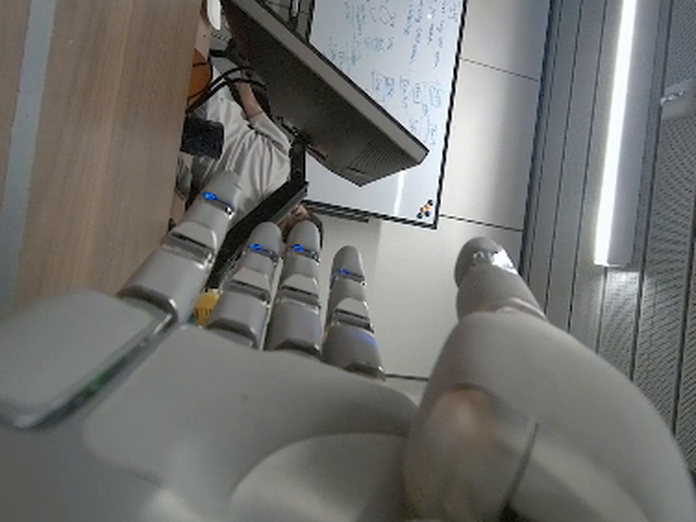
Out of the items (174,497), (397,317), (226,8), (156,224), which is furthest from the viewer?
(397,317)

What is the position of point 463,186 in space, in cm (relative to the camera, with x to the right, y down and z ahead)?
(69.1, -40.8, 235.6)

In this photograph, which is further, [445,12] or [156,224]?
[445,12]

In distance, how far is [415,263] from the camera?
2277mm

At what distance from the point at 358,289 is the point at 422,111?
6.833 feet

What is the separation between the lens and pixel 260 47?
64.5cm

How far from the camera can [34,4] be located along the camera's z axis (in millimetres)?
201

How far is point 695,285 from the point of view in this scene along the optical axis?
4.457 ft

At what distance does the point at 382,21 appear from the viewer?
2.02 m

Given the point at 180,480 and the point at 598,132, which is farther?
the point at 598,132

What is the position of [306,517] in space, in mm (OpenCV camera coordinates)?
(-5, 31, 54)

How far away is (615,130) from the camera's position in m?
1.63

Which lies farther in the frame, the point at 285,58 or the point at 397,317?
the point at 397,317

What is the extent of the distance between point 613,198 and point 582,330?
593 mm

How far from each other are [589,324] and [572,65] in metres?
1.30

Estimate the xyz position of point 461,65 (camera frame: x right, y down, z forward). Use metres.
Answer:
(0.675, -1.055, 2.333)

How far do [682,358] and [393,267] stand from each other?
1.32 meters

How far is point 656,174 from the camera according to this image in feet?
5.12

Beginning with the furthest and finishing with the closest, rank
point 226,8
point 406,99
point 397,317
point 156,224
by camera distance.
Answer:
1. point 397,317
2. point 406,99
3. point 226,8
4. point 156,224

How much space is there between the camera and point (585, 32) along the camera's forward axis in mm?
2065

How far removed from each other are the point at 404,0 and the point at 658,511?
2.35 metres

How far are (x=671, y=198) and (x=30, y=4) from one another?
1898 millimetres

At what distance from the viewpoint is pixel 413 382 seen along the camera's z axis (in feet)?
7.52
